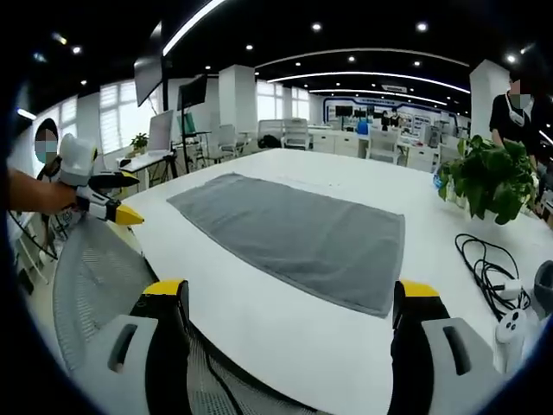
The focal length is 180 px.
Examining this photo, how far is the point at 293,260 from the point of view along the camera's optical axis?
1.093ft

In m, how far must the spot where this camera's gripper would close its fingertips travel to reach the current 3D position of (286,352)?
0.143

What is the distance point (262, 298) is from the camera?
25.5 cm

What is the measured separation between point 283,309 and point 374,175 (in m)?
0.772

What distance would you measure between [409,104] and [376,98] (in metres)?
1.342

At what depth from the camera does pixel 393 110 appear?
17.054 feet

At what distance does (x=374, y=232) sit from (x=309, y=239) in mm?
164

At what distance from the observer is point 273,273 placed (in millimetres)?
302

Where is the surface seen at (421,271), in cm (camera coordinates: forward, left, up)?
(26.6, -26.9, -13.8)

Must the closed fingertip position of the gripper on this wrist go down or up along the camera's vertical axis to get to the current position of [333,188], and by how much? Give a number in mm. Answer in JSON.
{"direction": "up", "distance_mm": 109}

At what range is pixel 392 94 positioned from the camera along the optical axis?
4.963 meters

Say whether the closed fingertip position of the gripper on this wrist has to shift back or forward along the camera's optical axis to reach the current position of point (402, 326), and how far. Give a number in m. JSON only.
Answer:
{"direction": "back", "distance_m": 0.070}

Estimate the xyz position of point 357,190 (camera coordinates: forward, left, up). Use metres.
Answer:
(0.635, -0.265, 0.044)

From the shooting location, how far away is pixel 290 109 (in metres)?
5.861

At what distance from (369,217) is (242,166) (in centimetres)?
73.2

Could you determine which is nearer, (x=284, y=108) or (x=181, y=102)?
(x=181, y=102)

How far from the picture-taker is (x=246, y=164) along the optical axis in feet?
3.289

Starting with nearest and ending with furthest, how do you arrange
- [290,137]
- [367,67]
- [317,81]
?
[290,137] < [367,67] < [317,81]

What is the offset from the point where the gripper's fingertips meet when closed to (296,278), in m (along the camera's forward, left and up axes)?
(0.164, -0.008, -0.075)

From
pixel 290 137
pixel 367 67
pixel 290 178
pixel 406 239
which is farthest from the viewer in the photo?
pixel 367 67

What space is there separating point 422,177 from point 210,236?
103.5 centimetres

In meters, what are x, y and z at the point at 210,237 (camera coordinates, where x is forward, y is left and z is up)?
(0.398, 0.177, -0.082)

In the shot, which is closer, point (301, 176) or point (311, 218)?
point (311, 218)

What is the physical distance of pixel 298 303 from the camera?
0.247 m

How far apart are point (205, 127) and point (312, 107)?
3.999 meters

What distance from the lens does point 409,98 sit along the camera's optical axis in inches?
186.07

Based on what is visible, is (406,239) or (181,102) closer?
(406,239)
